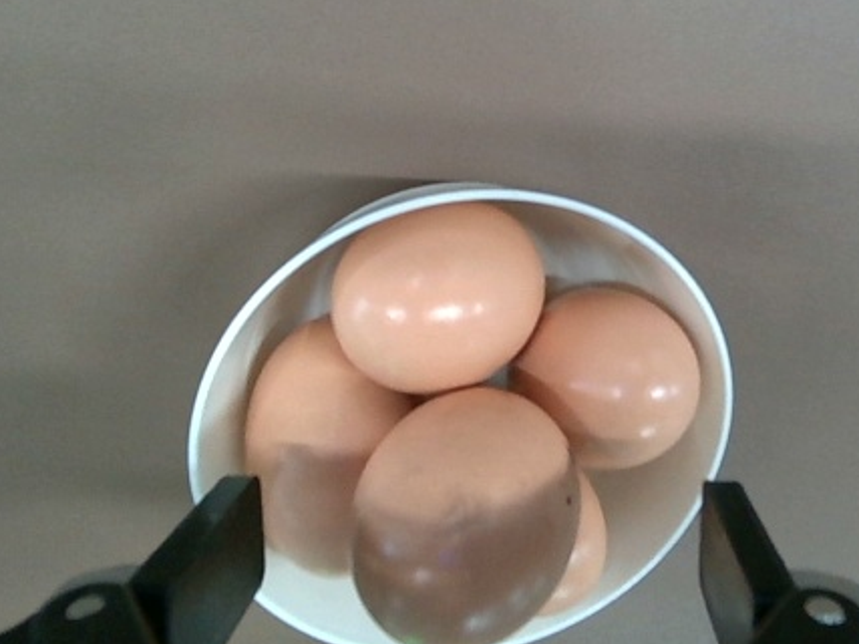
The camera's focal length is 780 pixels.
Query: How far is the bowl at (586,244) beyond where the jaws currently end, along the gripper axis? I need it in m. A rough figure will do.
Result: about 0.03 meters
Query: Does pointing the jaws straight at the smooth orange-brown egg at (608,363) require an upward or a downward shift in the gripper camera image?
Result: up
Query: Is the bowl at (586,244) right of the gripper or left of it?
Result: right
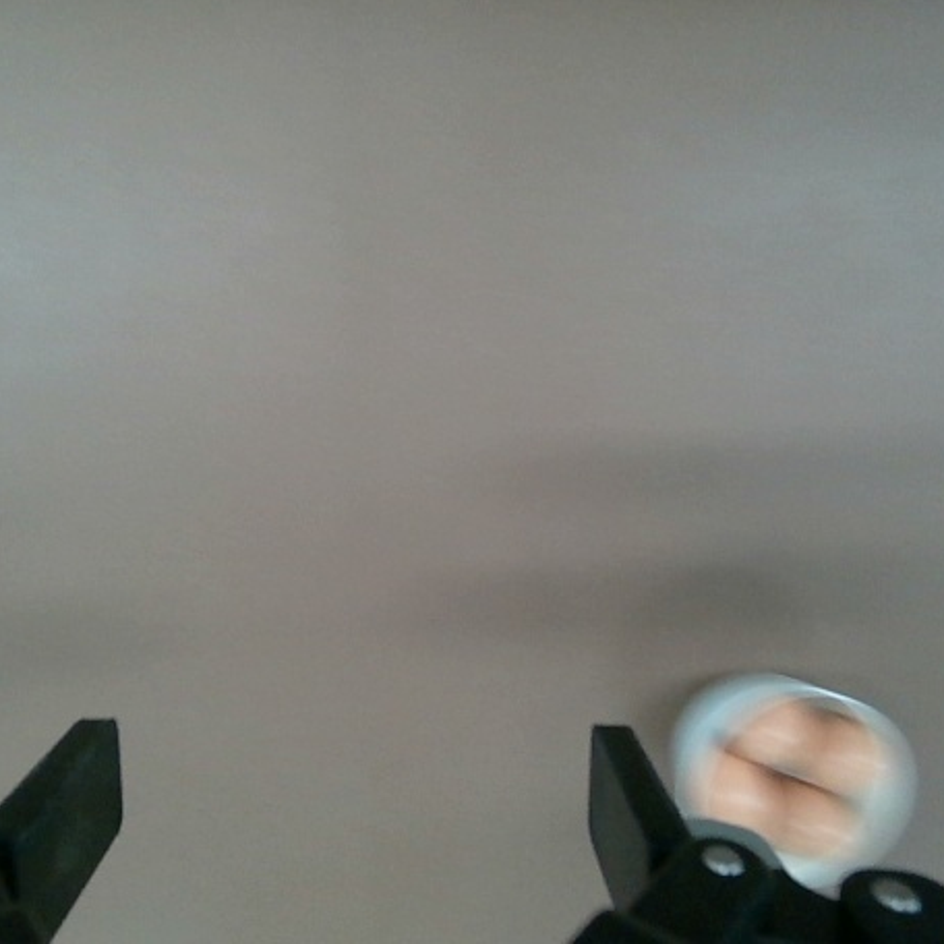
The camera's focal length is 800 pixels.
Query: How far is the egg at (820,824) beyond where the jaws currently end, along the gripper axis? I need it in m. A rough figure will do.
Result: about 0.25 meters
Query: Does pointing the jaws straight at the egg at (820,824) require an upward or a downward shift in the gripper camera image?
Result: down
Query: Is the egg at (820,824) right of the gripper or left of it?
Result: right
